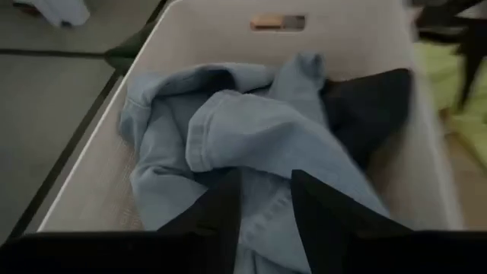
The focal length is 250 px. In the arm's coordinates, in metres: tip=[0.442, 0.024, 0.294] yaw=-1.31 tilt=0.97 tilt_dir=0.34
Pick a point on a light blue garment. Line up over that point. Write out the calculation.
Light blue garment: pixel (251, 129)
Where the gripper would land: (272, 233)
Error right in the picture ≈ -0.011 m
Error up in the picture ≈ 0.069 m
Picture right, in the arm's axes = (cos(yaw), sin(yaw)) = (cos(-1.31), sin(-1.31)) = (0.258, -0.966)
Picture up, in the arm's axes = (-sin(yaw), cos(yaw)) = (0.966, 0.258)
Move = error right × picture right + error up × picture up = -0.011 × (0.258, -0.966) + 0.069 × (0.966, 0.258) = (0.064, 0.028) m
New position = tip + move = (0.442, 0.024) + (0.064, 0.028) = (0.506, 0.052) m
Length of the move = √(0.064² + 0.028²) = 0.070 m
Already lined up (within 0.02 m)? 0.070 ≥ 0.02, so no
